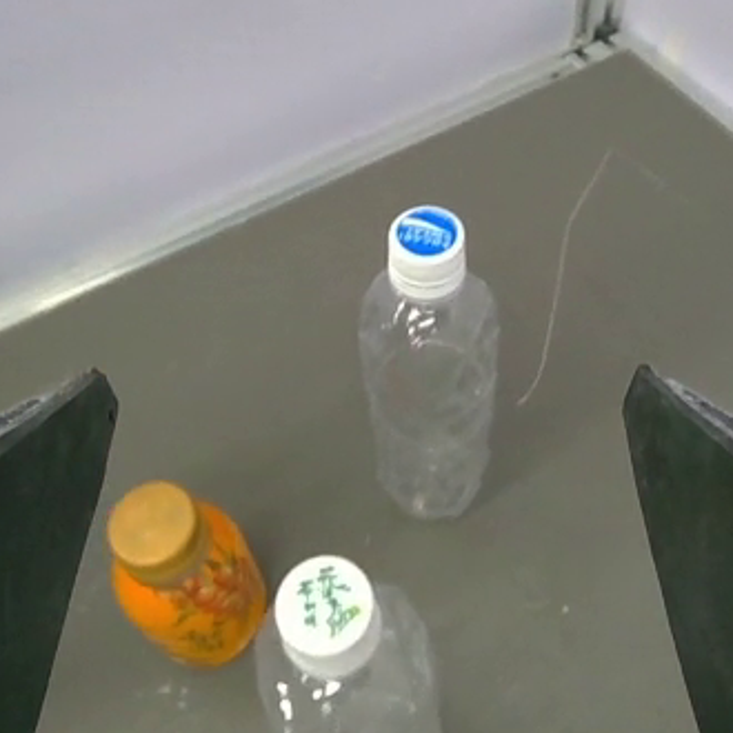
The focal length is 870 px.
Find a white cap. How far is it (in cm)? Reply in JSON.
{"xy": [327, 605], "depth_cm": 25.4}
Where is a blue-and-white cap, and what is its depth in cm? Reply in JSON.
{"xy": [427, 241], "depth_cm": 33.9}
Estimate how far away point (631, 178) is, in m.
0.649
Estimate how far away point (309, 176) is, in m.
0.678
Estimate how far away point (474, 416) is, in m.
0.410
